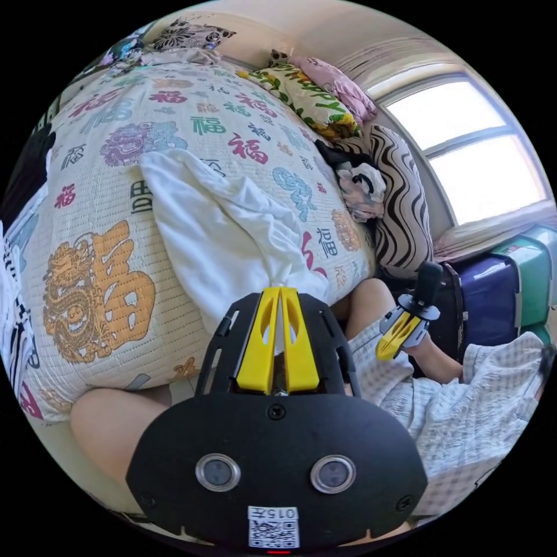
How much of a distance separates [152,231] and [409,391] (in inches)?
25.05

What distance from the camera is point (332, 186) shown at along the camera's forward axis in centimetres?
70.6

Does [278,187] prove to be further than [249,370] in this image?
Yes

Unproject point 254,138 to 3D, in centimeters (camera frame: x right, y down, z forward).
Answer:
(-9.8, -51.2, 43.1)

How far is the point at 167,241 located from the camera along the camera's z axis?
0.756ft

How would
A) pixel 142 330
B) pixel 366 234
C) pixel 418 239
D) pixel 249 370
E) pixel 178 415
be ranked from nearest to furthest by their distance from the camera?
pixel 178 415, pixel 249 370, pixel 142 330, pixel 418 239, pixel 366 234

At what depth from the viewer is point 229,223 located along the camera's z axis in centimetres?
29.3

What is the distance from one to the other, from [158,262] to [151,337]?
123mm

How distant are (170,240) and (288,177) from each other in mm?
440

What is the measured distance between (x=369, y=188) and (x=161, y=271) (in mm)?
948

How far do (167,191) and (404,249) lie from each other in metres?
0.954

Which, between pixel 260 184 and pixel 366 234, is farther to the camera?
pixel 366 234

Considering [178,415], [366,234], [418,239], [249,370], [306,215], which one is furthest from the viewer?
[366,234]

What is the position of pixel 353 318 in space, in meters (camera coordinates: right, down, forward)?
(0.281, 0.137, 0.605)

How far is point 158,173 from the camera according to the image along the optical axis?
23.4 cm

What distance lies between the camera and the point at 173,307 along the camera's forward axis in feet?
0.760

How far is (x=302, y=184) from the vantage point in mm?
531

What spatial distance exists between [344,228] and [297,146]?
1.513ft

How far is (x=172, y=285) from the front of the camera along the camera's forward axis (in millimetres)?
236

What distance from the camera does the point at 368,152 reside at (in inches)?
35.71

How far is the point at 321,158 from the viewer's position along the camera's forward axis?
741 millimetres

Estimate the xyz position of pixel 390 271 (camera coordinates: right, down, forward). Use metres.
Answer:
(0.589, -0.068, 0.776)
